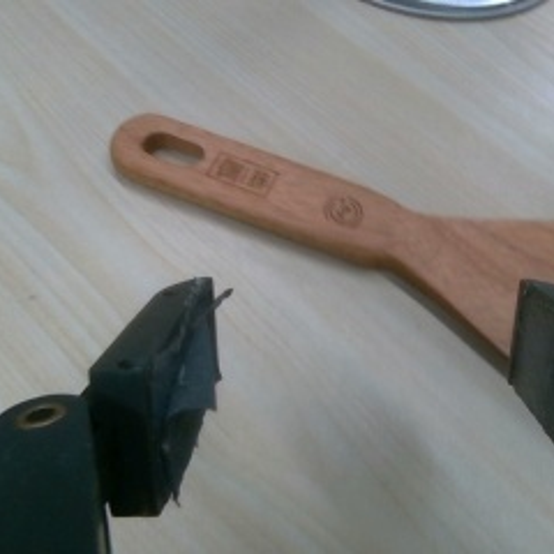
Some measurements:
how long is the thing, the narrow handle 9.7 cm.
